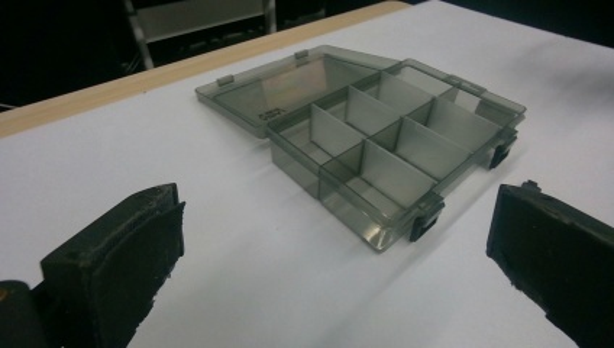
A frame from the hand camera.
What's the front-to-back distance from the point at (597, 309) to the point at (507, 302), relative to the camera in inches?
Answer:
roughly 5.4 inches
If you stretched a string from the point at (597, 309) straight to the point at (561, 167), how long would it be in inches?
Answer:
roughly 11.5 inches
Where along the depth axis is the point at (367, 280), counting from the camera in inches?
Answer:
roughly 8.1 inches
Let me know the depth of the point at (228, 254). In inches, please.
Answer:
roughly 8.6 inches
Of the point at (561, 167) and the point at (9, 103), is the latter farther from the camera?
Answer:
yes
